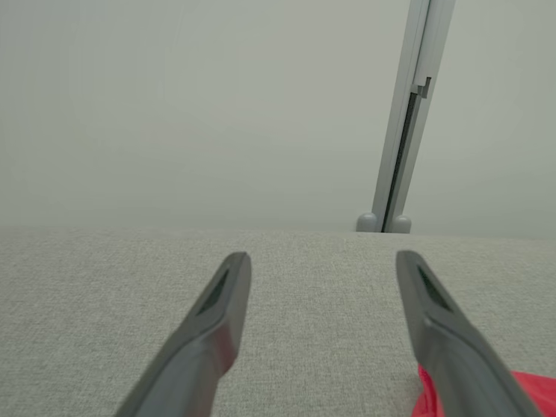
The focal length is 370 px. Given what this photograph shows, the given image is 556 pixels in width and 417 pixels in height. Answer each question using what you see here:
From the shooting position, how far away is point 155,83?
640mm

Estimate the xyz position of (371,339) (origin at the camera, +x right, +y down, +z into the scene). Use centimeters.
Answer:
(6.4, 9.0, 23.9)

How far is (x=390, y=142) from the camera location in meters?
0.671

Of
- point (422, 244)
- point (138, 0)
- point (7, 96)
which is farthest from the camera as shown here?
point (7, 96)

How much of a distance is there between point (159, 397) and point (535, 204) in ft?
2.811

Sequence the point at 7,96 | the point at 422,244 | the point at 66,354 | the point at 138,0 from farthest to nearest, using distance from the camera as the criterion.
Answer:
1. the point at 7,96
2. the point at 138,0
3. the point at 422,244
4. the point at 66,354

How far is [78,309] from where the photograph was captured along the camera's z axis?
0.896 ft

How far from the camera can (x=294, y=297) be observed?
283 mm

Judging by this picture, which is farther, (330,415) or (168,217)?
(168,217)

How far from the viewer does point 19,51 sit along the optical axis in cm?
62.3

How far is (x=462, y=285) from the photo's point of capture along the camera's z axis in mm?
299

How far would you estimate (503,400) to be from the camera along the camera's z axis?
5.5 centimetres

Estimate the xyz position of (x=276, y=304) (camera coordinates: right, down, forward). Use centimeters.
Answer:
(-0.1, 7.2, 27.4)

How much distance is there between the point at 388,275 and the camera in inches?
12.40

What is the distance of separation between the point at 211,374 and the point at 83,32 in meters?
0.672

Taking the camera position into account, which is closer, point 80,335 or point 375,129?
point 80,335

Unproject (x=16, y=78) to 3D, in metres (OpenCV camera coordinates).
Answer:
(-0.411, -0.204, 0.641)

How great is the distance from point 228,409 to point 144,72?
57.5 centimetres

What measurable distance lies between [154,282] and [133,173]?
45.4 cm

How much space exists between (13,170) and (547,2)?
956 millimetres

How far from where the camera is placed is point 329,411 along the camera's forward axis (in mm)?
191

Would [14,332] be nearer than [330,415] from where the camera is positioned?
No

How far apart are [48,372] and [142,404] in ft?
0.661
